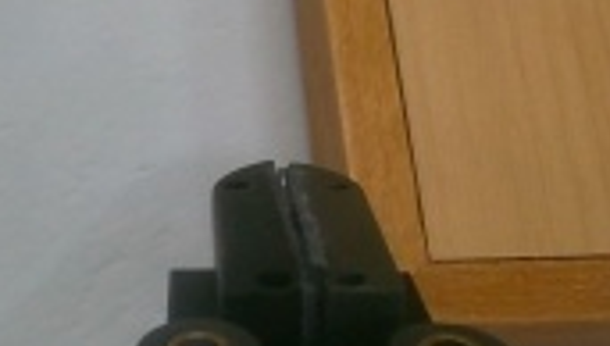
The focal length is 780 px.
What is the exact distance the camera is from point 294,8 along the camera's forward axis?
13.4 centimetres

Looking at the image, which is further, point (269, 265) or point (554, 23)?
point (554, 23)

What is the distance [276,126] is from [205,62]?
0.017m

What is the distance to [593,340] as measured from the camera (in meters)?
0.109

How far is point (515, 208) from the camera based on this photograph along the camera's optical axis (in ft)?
0.374

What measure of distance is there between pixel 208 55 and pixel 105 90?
1.8 centimetres

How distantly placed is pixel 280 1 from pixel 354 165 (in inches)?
1.61

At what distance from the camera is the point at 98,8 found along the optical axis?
0.132 metres

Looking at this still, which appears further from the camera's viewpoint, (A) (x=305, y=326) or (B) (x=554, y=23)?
(B) (x=554, y=23)

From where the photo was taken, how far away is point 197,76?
129mm

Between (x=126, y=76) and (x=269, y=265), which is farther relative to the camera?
(x=126, y=76)

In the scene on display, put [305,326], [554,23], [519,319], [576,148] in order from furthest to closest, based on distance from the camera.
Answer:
[554,23], [576,148], [519,319], [305,326]

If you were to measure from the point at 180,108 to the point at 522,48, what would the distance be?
0.056 metres

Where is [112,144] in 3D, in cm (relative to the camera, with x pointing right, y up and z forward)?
(-3.1, 0.4, 12.1)

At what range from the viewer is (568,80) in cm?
13.3

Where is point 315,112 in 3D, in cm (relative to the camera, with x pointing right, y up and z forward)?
(0.1, 0.9, 12.2)

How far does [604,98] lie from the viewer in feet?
0.440

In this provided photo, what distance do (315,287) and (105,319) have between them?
0.140 ft

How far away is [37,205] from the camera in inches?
4.51

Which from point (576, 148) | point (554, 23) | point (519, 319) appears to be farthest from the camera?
point (554, 23)

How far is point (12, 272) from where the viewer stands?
0.109m

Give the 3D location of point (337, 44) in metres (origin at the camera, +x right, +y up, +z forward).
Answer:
(0.004, 0.019, 0.119)
